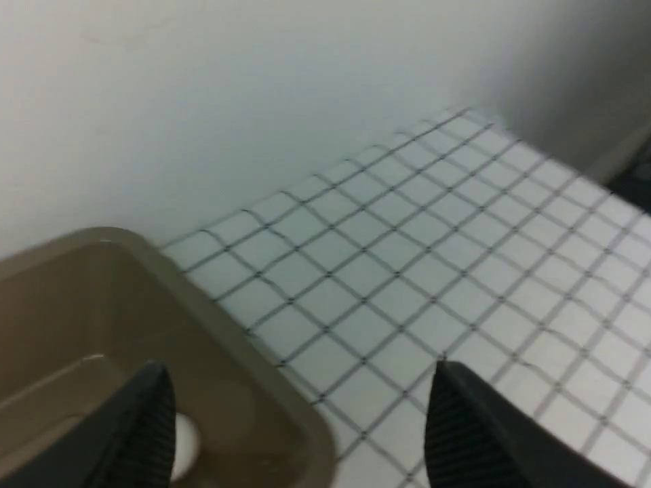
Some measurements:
| point (375, 337) observed depth | 492 mm |
| point (622, 377) → point (243, 394) length | 347 mm |
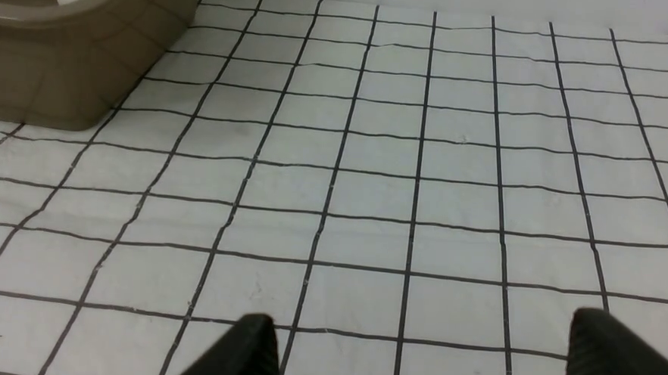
| point (185, 147) observed depth | 421 mm |
| point (624, 131) → point (644, 347) length | 373 mm |
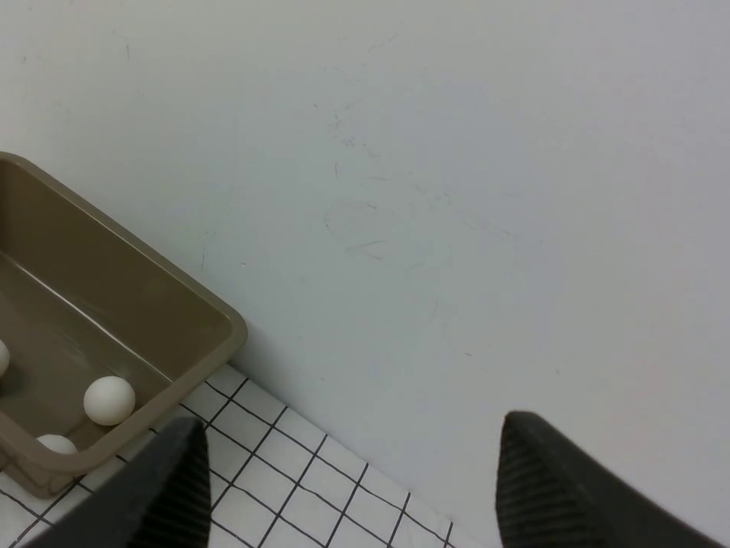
| point (282, 143) observed depth | 567 mm |
| point (555, 144) → point (603, 348) length | 163 mm |
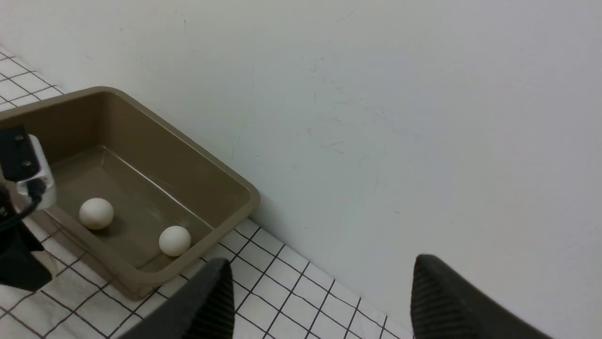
| point (151, 131) observed depth | 637 mm |
| point (343, 138) → point (554, 62) length | 249 mm |
